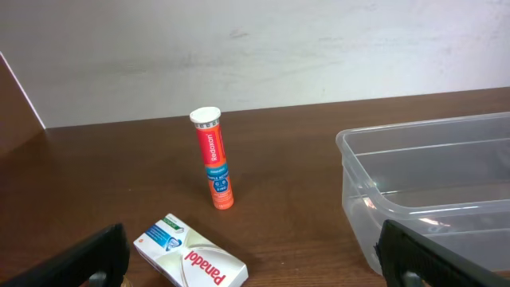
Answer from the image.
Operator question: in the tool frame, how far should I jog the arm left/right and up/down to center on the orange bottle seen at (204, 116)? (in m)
It's 0.054 metres left and 0.024 metres down.
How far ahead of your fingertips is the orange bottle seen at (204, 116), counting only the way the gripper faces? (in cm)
The orange bottle seen at (204, 116): 19.1 centimetres.
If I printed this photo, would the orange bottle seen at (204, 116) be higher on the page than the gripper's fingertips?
Yes.
